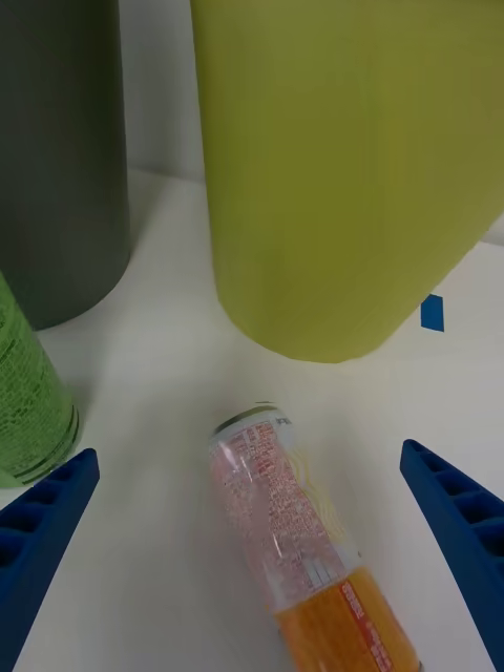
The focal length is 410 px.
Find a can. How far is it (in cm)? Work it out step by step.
Location: (299, 525)
Edges: (258, 581), (345, 533)
Span in pixels = √((345 − 258)² + (581 − 533)²) = 99 px
Physical span ≈ 4.7 cm
Depth = focal length × physical span / span in pixels = 410 × 4.7 / 99 = 19.5 cm
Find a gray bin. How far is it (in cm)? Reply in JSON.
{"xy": [58, 159], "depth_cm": 19.9}
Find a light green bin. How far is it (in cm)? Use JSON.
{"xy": [348, 169], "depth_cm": 16.0}
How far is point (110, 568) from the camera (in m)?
0.212
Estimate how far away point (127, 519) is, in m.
0.226
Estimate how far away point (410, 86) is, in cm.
12.8
